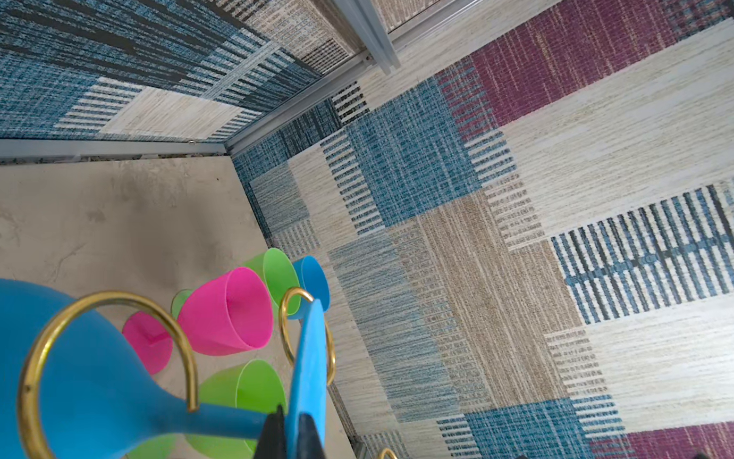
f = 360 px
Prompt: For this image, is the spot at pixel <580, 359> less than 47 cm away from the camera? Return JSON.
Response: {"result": false}

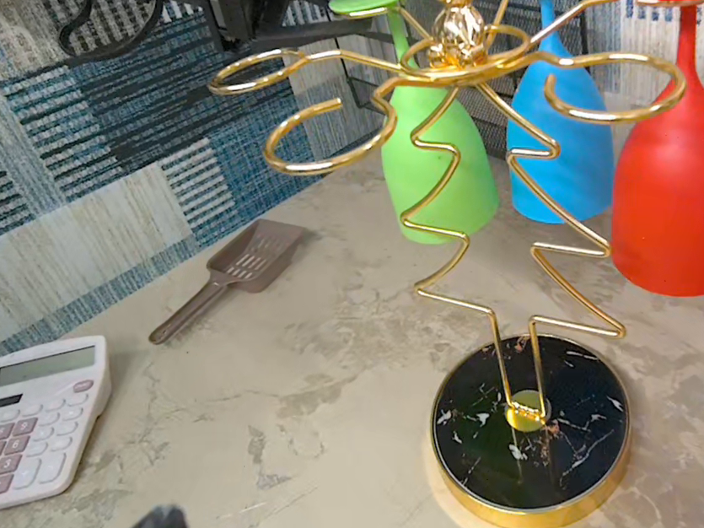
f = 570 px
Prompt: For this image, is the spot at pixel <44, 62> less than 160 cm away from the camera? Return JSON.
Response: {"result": true}

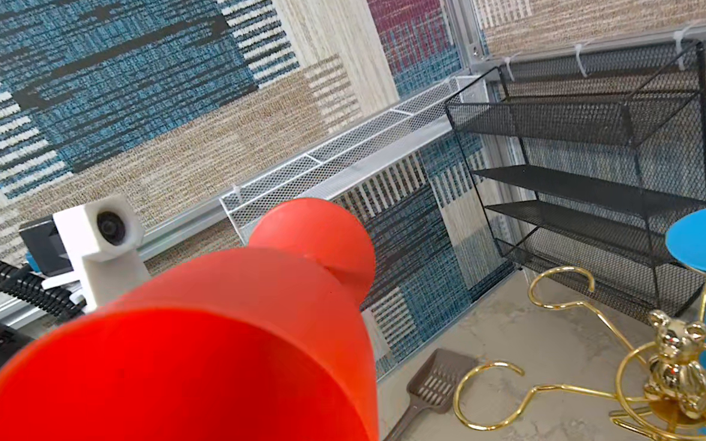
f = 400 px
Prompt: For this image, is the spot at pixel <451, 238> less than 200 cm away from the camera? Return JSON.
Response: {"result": true}

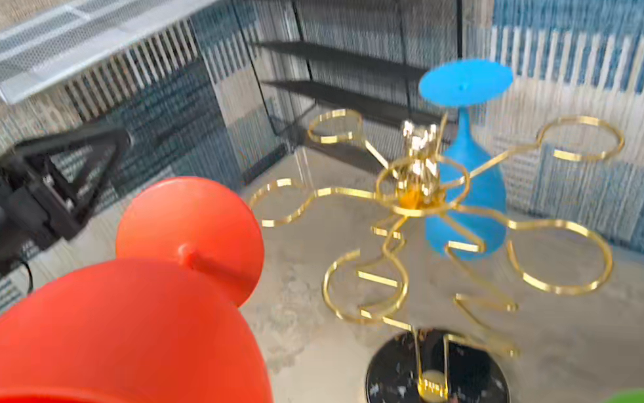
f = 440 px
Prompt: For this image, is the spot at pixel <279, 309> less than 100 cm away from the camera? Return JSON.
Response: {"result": true}

